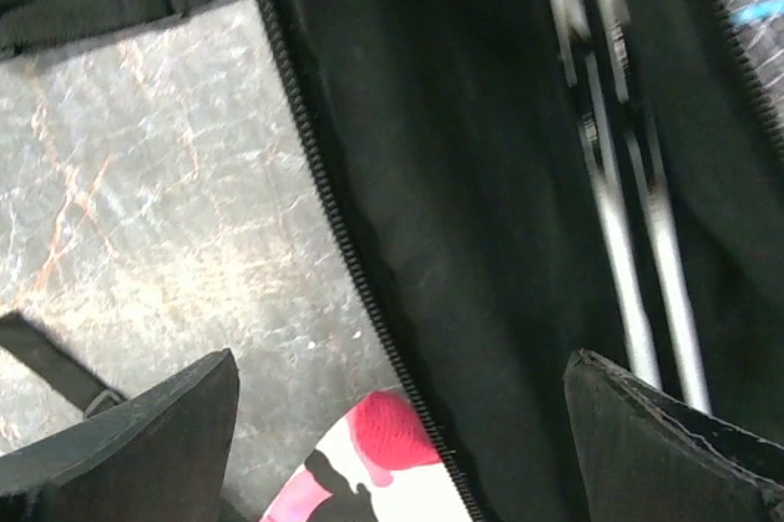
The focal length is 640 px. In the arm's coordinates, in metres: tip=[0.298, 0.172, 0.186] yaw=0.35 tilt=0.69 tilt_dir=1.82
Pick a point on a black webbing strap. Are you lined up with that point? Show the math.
Black webbing strap: at (78, 11)
Spot straight below the gripper: (378, 265)
Gap right in the picture ~ -0.130 m
Gap up in the picture ~ 0.113 m
Picture right, in the arm's axes = (cos(yaw), sin(yaw)) = (cos(0.35), sin(0.35)) = (0.939, 0.343)
Picture up, in the arm's axes = (-sin(yaw), cos(yaw)) = (-0.343, 0.939)
Move = gap right * picture right + gap up * picture up = -0.130 * (0.939, 0.343) + 0.113 * (-0.343, 0.939) = (-0.161, 0.062) m
Target = tip + move = (0.298, 0.172) + (-0.161, 0.062) = (0.137, 0.234) m
Distance to move = sqrt((-0.161)**2 + 0.062**2) = 0.173 m
Lined up (within 0.02 m)? 0.173 >= 0.02, so no
